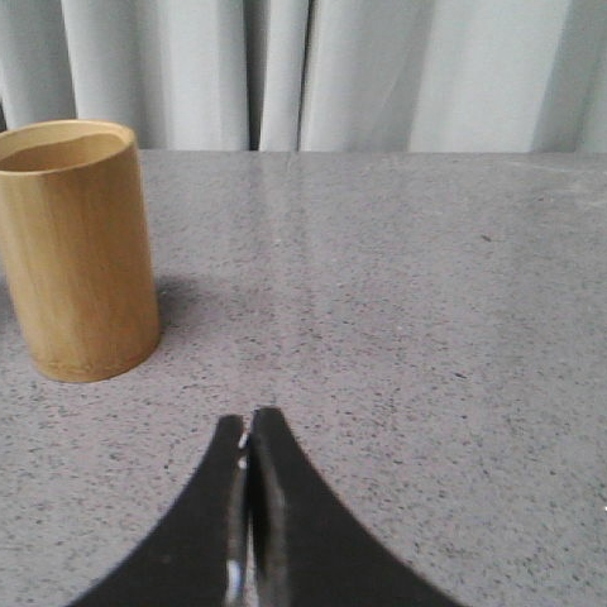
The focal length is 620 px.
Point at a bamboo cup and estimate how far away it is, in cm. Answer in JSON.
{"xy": [61, 180], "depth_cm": 29.1}
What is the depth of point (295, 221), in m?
0.526
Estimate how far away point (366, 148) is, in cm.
67.3
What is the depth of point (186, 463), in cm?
30.5
